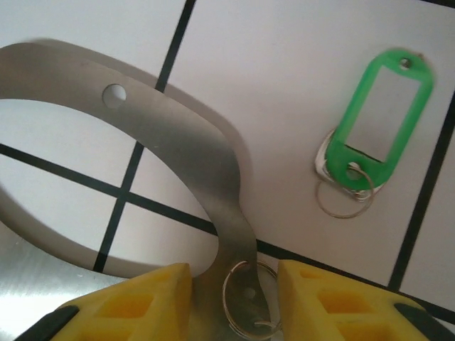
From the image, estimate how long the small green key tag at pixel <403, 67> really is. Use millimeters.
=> Around 50 mm, longest side.
